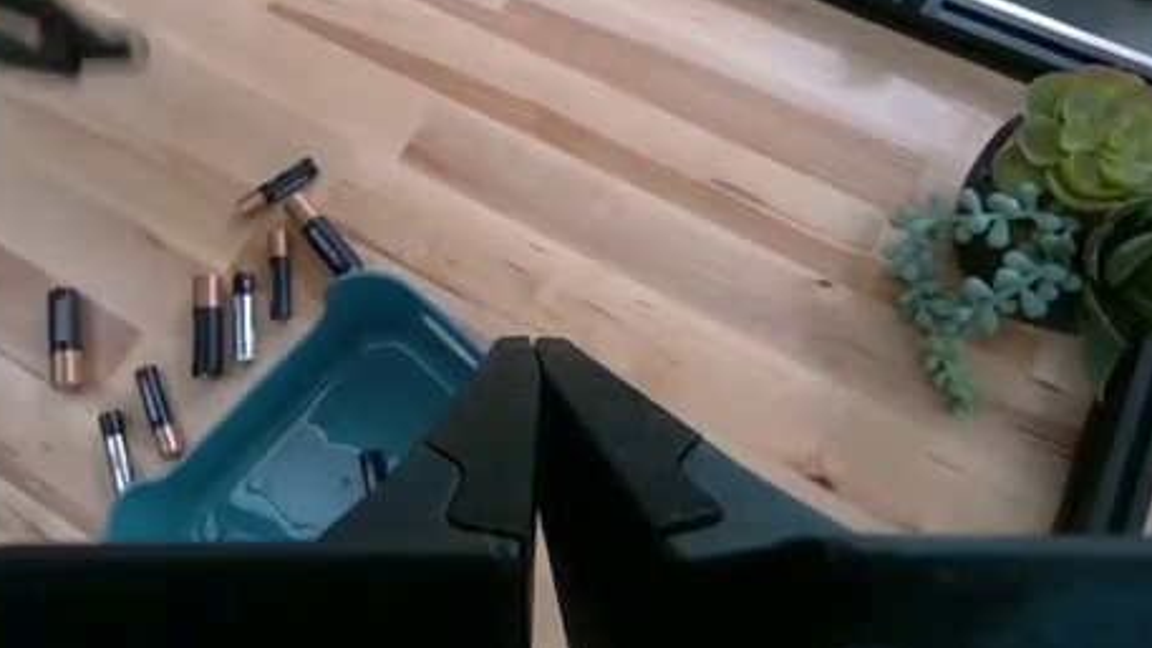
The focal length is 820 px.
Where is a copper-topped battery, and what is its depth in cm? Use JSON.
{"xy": [64, 313], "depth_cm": 39.5}
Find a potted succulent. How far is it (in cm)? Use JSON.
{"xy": [1090, 240], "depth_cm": 30.1}
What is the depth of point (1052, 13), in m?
1.375
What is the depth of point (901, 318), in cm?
37.6
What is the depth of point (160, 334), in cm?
39.4
